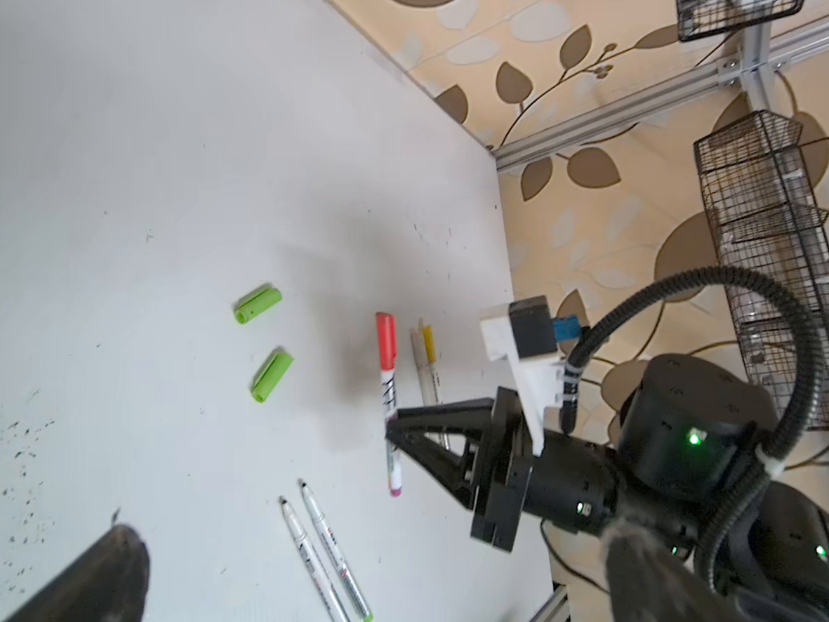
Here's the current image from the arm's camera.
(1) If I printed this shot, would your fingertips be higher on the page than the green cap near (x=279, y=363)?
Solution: No.
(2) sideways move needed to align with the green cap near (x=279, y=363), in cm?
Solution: 7.5 centimeters left.
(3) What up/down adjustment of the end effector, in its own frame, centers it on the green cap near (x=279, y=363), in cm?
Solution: 12.4 centimeters down.
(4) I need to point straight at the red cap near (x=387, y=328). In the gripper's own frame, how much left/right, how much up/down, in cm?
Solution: 0.8 centimeters right, then 12.2 centimeters down.
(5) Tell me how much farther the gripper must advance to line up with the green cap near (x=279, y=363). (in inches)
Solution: Approx. 9.1 inches.
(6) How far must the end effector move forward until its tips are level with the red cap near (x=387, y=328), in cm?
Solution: Approx. 27.5 centimeters.
